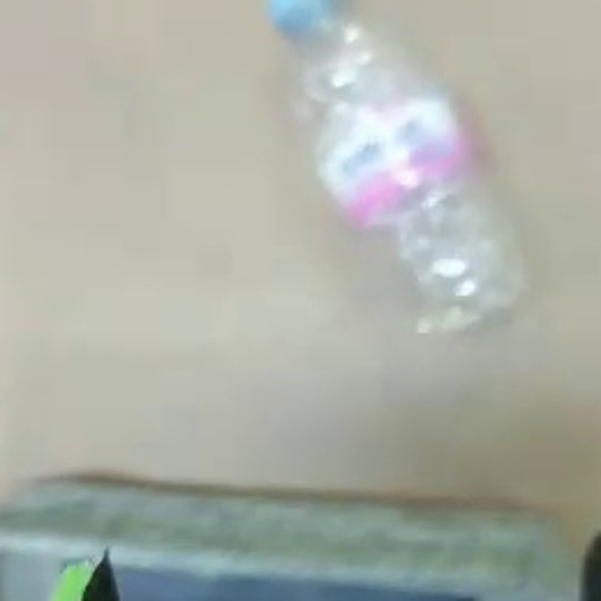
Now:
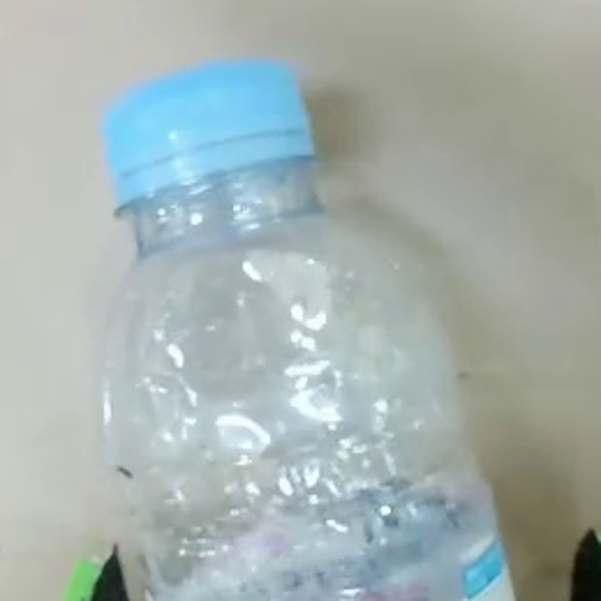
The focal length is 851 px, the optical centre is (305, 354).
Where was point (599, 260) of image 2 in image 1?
[461, 11]
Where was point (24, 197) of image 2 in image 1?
[231, 63]
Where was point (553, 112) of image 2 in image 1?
out of view
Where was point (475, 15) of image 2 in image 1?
out of view
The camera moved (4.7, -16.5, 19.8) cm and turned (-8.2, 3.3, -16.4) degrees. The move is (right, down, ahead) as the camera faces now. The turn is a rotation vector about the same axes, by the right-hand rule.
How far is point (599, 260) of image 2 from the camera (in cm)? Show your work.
Same point in image 1: (461, 11)
Lens distortion: too large to triangulate
Depth by eye ≈ 14.4 cm
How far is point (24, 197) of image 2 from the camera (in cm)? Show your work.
Same point in image 1: (231, 63)
Lens distortion: too large to triangulate
Depth by eye ≈ 15.9 cm
